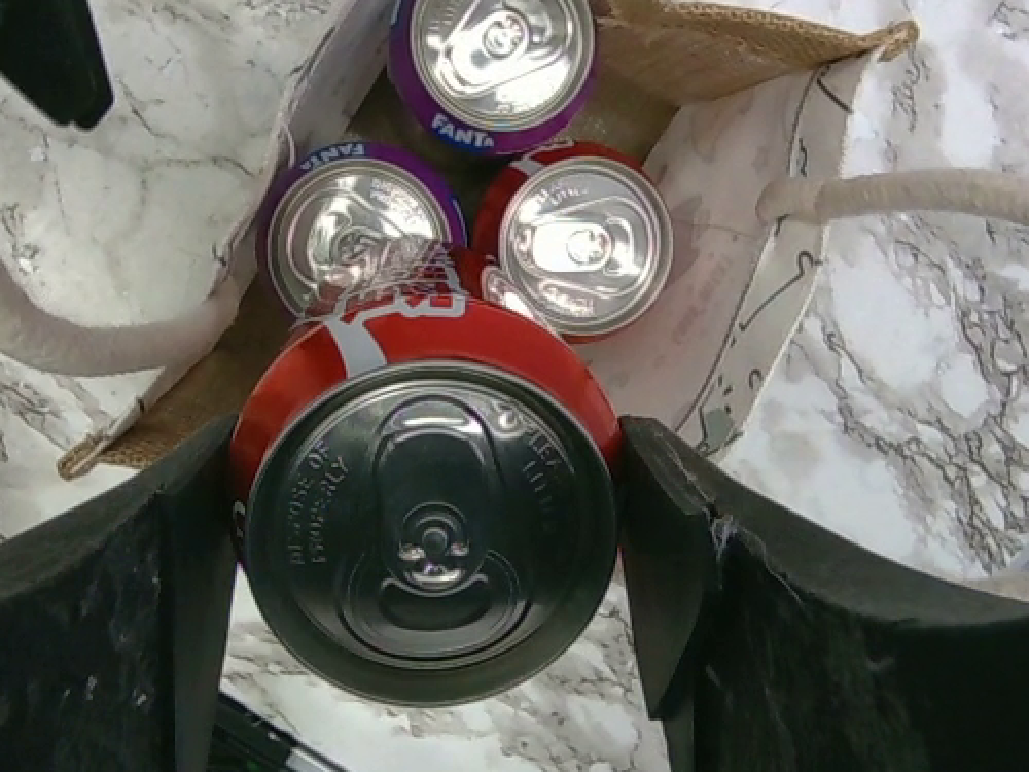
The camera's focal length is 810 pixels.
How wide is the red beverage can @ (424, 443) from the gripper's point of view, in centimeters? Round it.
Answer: Best guess: 6 cm.
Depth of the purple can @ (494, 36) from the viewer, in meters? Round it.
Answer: The purple can @ (494, 36) sits about 0.23 m away.
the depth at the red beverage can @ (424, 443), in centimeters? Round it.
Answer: About 11 cm.
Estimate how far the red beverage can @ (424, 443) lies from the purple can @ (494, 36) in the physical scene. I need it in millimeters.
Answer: It's about 159 mm.
